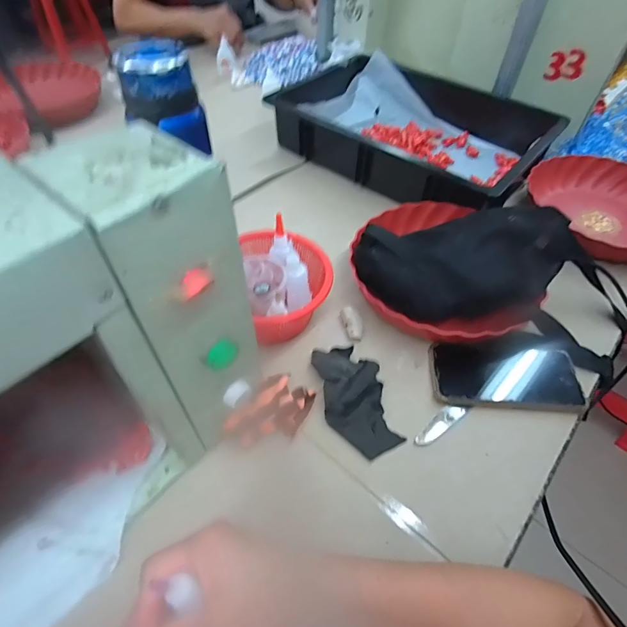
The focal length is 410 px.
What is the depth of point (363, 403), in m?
0.44
